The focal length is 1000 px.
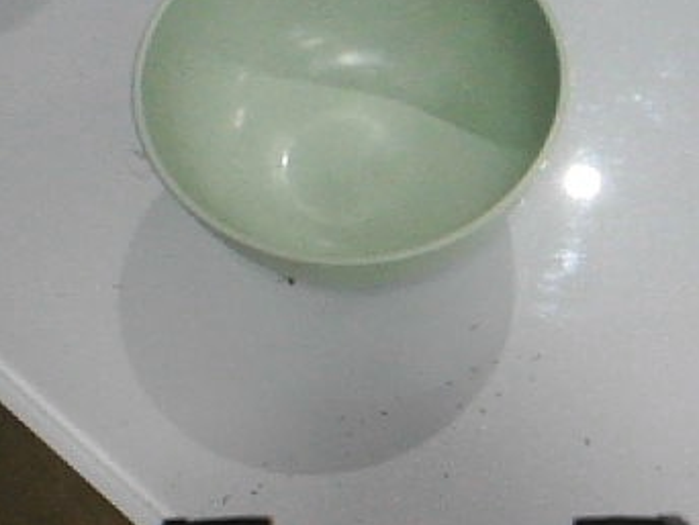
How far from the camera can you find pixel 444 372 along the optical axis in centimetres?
33.5

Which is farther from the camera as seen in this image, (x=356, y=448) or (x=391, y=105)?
(x=391, y=105)

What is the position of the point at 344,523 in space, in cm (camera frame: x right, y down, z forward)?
(-0.2, 8.3, 31.5)

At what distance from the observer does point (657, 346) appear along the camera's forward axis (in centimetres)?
33.6

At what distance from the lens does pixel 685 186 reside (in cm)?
36.4

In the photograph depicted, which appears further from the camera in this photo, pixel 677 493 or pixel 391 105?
pixel 391 105

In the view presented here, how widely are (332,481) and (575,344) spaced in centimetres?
9.4

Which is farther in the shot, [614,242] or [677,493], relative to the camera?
[614,242]

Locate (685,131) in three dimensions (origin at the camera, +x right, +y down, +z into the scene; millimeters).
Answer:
(126, -49, 375)

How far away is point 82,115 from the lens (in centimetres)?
39.1

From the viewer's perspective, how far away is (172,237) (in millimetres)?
364

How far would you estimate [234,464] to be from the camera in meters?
0.325

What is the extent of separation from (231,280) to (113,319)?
1.67 inches

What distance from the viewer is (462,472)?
32.0 cm

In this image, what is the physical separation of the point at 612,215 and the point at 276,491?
154 millimetres

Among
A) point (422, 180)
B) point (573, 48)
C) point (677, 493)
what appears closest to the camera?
point (677, 493)

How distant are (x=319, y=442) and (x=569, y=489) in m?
0.082

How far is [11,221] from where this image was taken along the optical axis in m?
0.371

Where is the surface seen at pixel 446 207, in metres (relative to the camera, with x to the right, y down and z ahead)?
(0.033, -0.019, 0.343)

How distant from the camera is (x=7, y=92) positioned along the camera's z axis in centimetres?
39.7

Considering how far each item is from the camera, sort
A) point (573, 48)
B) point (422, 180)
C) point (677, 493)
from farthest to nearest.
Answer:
point (573, 48)
point (422, 180)
point (677, 493)

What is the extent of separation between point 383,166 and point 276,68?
0.051 meters

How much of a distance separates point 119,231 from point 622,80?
197mm
